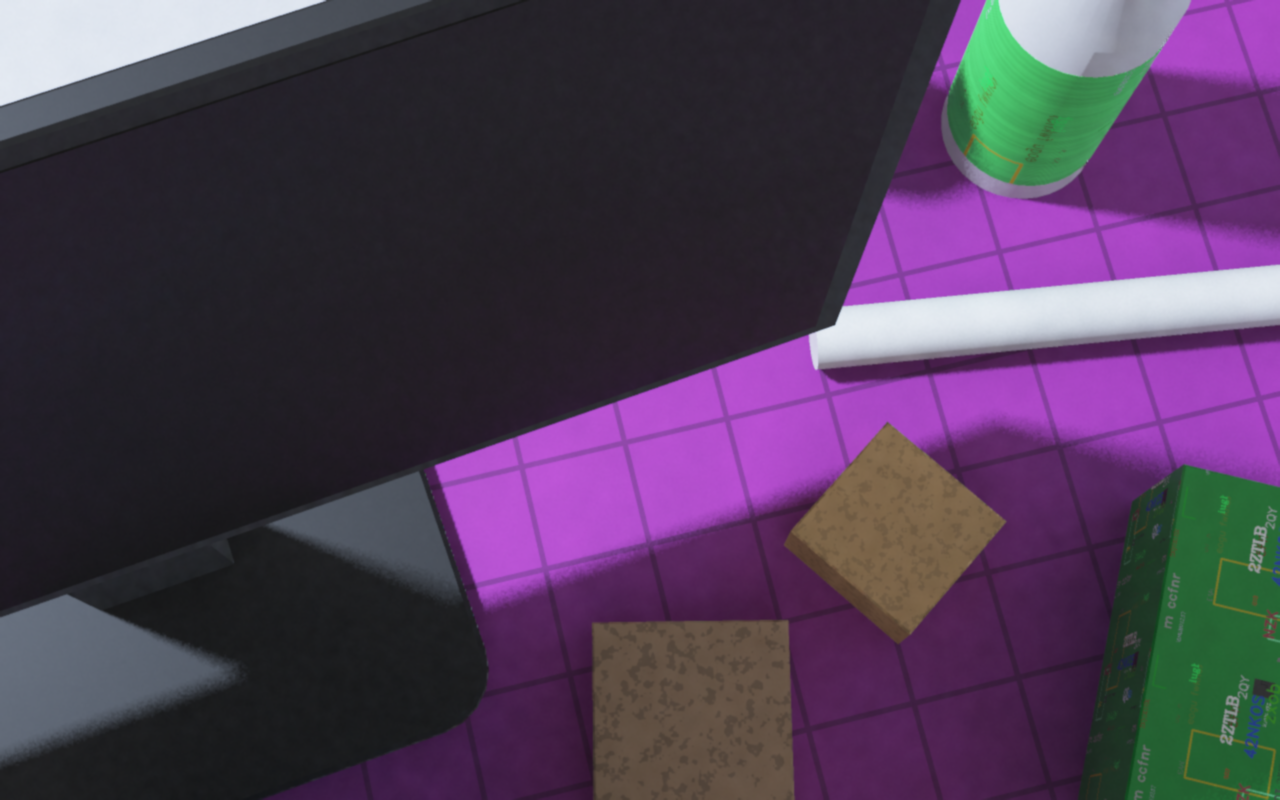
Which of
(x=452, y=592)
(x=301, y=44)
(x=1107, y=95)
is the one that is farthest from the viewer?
(x=452, y=592)

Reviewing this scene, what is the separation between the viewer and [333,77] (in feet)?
1.114

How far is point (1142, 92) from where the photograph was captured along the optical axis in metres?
0.788

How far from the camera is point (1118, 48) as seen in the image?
0.635m

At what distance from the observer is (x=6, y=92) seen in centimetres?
166.3

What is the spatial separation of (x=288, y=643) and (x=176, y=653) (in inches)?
1.73

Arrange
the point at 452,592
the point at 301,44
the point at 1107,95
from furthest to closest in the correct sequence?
the point at 452,592 > the point at 1107,95 > the point at 301,44

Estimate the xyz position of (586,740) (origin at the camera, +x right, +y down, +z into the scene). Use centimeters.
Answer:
(-2.1, 13.4, 71.8)

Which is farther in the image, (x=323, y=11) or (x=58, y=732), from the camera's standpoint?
(x=58, y=732)

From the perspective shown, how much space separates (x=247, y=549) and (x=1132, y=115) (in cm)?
41.5

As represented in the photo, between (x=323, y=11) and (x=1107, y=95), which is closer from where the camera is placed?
(x=323, y=11)

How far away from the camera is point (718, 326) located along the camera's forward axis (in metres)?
0.604

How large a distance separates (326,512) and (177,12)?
1079 mm

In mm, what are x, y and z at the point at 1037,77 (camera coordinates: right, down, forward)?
(146, -118, 668)

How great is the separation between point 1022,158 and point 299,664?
0.351 m

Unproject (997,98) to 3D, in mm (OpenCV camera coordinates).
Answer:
(138, -116, 703)

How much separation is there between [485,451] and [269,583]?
101 millimetres

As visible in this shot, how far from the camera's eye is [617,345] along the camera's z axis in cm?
58.2

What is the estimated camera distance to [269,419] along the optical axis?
0.526 meters

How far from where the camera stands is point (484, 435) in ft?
2.069

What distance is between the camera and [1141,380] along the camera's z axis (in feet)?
2.480

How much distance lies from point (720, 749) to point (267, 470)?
0.221 meters
